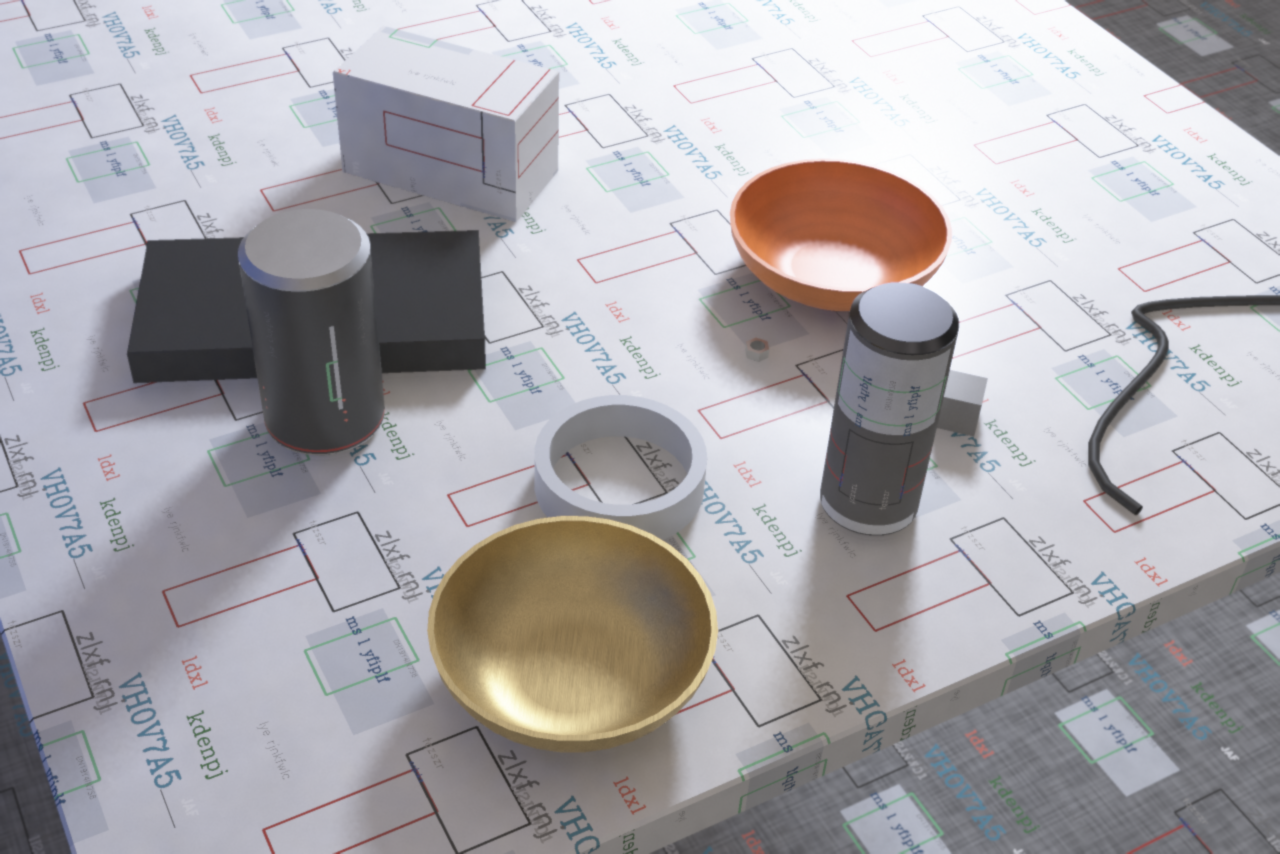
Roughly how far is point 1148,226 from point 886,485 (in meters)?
0.359

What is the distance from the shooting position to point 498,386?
0.938m

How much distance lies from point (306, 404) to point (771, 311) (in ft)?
0.969

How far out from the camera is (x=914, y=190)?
1033 millimetres

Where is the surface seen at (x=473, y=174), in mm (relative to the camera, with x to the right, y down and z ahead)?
(-106, -160, 1040)

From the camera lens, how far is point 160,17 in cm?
122.0

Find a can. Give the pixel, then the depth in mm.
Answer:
[887,406], 797 mm

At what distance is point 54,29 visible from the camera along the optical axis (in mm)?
1201

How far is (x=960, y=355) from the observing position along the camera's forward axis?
38.38 inches

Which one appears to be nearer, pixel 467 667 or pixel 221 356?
pixel 467 667

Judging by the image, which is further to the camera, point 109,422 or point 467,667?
point 109,422

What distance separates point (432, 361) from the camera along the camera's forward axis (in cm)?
93.9

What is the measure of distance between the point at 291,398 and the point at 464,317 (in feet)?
0.419

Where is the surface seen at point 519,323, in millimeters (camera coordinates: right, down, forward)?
(-72, -62, 980)

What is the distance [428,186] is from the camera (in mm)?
1062

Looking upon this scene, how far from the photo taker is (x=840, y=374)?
2.679 ft

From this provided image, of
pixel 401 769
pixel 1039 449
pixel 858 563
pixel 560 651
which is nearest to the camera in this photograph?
pixel 401 769

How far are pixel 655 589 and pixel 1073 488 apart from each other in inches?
9.87
